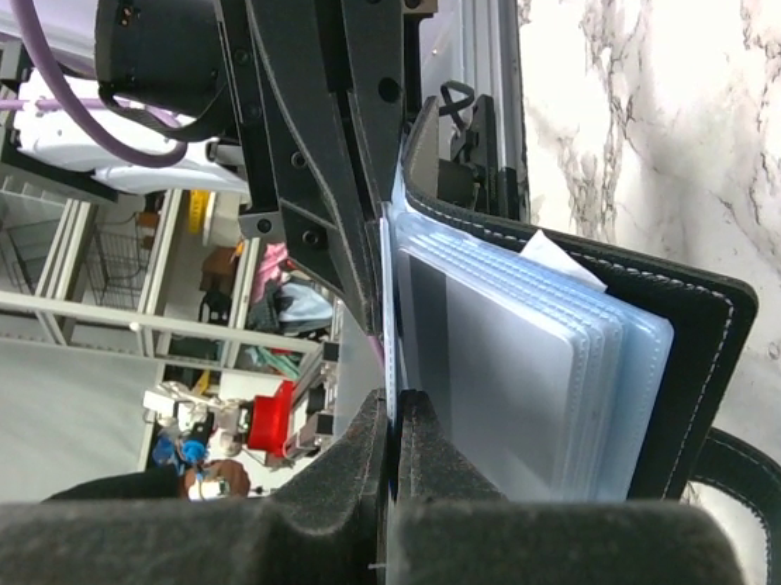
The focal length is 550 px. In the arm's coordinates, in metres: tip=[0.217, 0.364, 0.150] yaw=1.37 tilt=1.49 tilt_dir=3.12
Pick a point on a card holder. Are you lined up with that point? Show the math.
Card holder: at (711, 310)
Spot straight below the gripper: (758, 454)
Error right in the image ≈ 0.068 m (measured parallel to the ground, though from here the point appears left of the landing spot)
Error up in the image ≈ 0.000 m
Image right, in the arm's axes = (cos(yaw), sin(yaw)) = (cos(1.37), sin(1.37)) = (0.199, 0.980)
Image up, in the arm's axes = (-sin(yaw), cos(yaw)) = (-0.980, 0.199)
Move = error right · image right + error up · image up = 0.068 · (0.199, 0.980) + 0.000 · (-0.980, 0.199) = (0.014, 0.067) m
Target = tip + move = (0.217, 0.364) + (0.014, 0.067) = (0.231, 0.431) m
Length of the move = √(0.014² + 0.067²) = 0.068 m
Lined up (within 0.02 m)? 0.068 ≥ 0.02, so no
